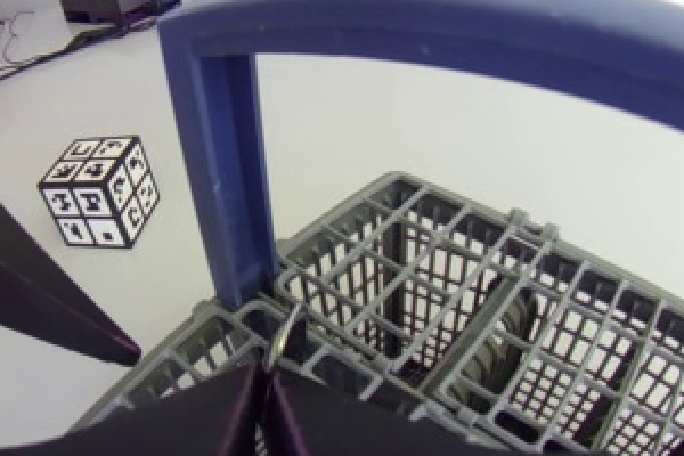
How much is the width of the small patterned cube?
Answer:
Just about 8.1 cm.
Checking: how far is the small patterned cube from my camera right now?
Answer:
Roughly 33.8 cm from the viewpoint.
